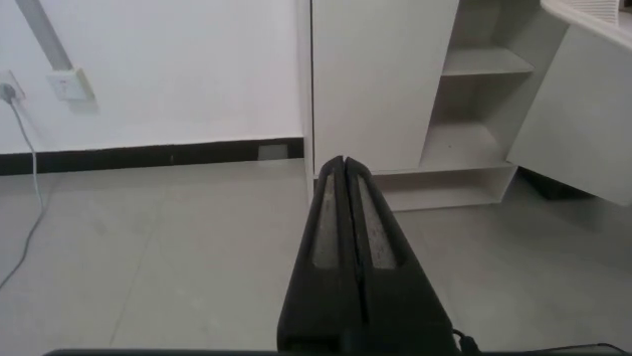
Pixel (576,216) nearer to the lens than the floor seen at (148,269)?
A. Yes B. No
B.
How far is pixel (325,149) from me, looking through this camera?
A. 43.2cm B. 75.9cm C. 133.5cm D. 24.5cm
B.
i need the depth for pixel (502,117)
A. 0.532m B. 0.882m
B.
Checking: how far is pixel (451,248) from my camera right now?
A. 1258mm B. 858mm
B.
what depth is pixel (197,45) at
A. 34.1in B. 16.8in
A.
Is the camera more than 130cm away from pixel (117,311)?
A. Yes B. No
B.
